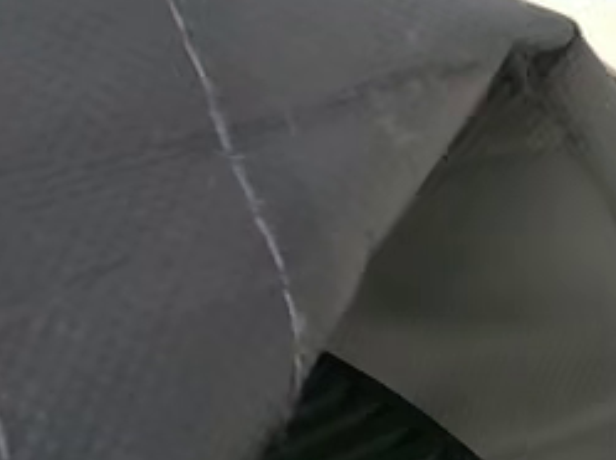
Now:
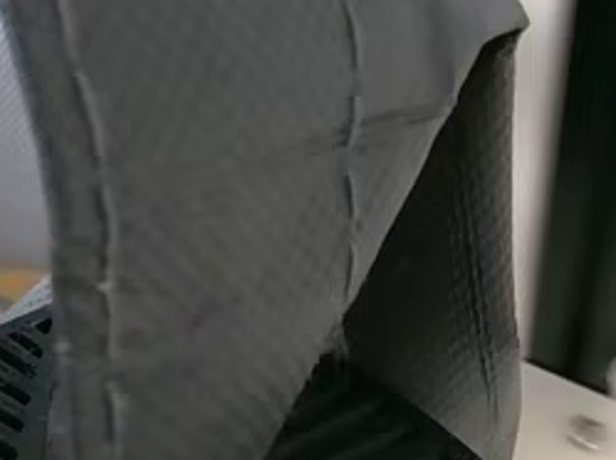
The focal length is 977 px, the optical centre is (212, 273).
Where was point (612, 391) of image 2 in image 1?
out of view
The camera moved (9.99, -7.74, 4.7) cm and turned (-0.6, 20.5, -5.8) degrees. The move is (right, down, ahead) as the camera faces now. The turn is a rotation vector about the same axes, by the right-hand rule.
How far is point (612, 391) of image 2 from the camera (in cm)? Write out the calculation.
In image 1: out of view, so can't triangulate
Estimated depth ≈ 37.9 cm
